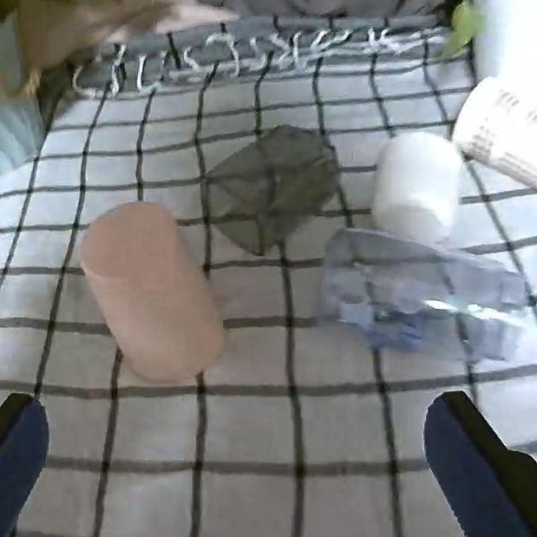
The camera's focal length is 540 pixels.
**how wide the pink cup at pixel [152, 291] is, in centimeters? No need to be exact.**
Approx. 6 centimeters

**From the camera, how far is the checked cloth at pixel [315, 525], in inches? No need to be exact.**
Approx. 11 inches

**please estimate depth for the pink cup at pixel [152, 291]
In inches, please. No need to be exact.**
Approx. 11 inches

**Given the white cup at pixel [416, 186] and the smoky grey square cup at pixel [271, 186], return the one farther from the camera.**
The smoky grey square cup

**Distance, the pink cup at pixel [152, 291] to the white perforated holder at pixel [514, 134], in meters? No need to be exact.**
Approx. 0.31 meters

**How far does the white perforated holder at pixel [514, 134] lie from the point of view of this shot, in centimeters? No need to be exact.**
Approx. 38 centimeters

